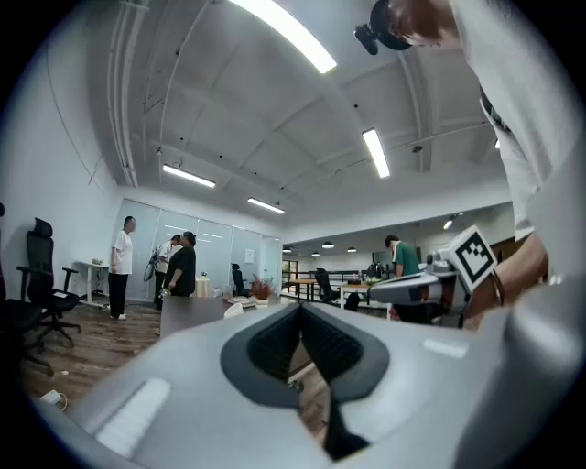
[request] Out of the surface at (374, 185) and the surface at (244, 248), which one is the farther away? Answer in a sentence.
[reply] When the surface at (374, 185) and the surface at (244, 248) are compared by camera distance, the farther is the surface at (244, 248).
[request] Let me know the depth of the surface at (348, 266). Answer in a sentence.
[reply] From the viewpoint of this photo, the surface at (348, 266) is 6.24 m away.
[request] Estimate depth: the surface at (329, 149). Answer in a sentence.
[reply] Measured from the camera, the surface at (329, 149) is 2.95 m away.
